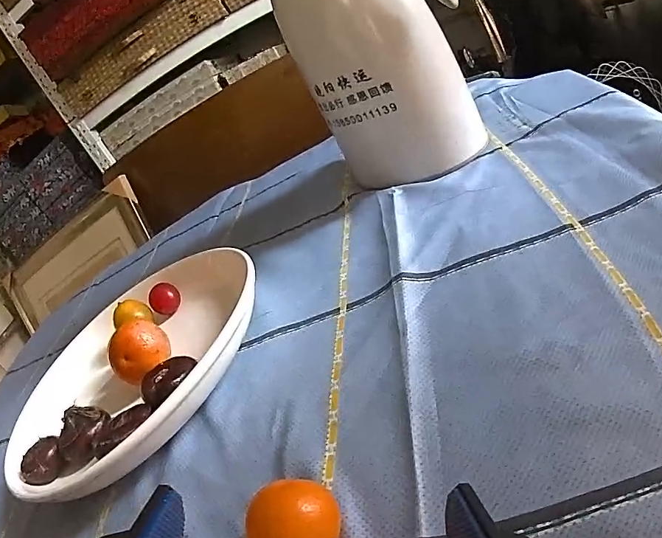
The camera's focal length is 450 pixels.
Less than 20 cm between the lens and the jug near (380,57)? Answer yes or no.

no

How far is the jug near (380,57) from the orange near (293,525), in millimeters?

342

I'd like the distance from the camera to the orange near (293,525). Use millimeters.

137

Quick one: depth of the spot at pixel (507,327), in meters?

0.205

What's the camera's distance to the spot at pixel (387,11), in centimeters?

33.6

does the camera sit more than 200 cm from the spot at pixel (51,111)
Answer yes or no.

no

